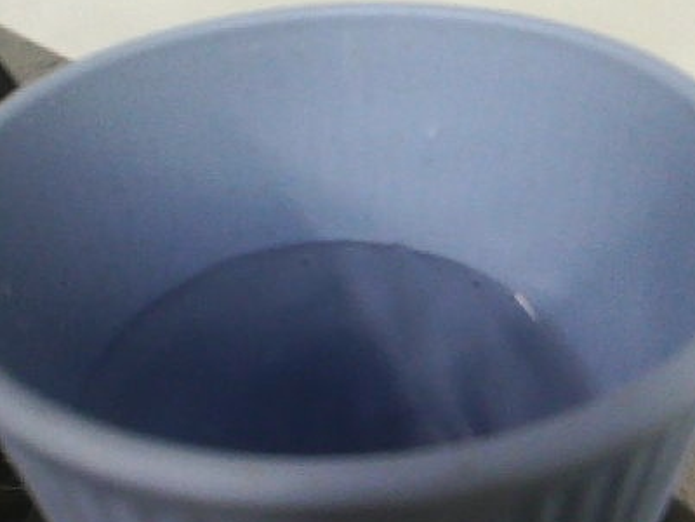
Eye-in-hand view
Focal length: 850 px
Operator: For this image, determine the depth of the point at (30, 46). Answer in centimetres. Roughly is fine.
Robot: 54 cm
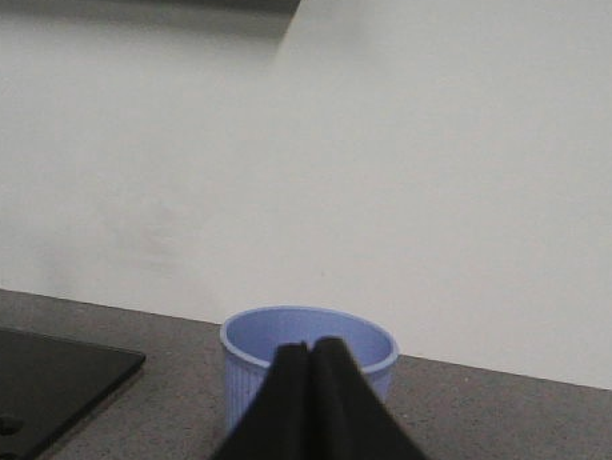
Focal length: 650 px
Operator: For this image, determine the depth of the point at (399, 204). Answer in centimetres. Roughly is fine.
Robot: 55 cm
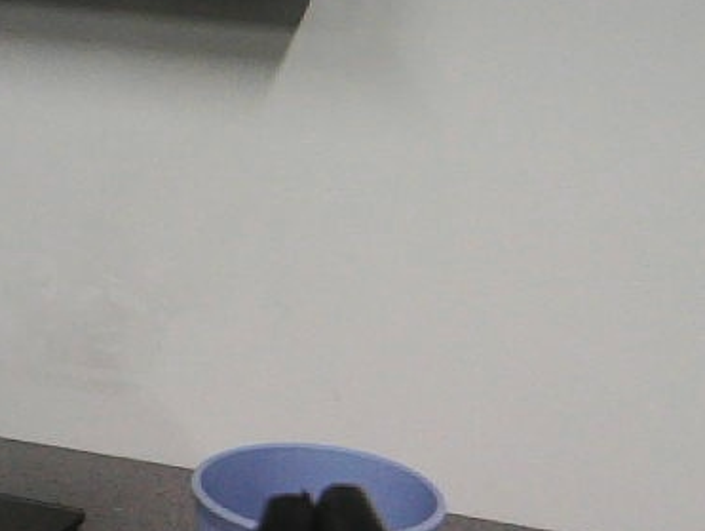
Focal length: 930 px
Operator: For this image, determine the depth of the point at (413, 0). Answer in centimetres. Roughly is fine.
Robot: 54 cm
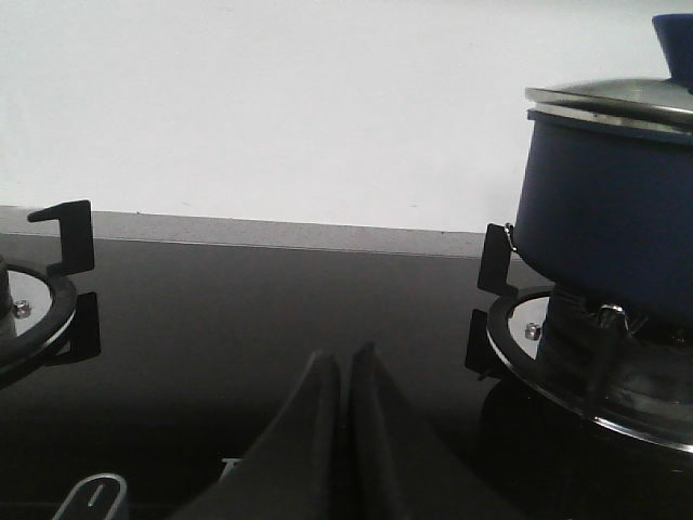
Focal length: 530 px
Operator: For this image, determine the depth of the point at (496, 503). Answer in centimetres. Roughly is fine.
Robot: 6 cm
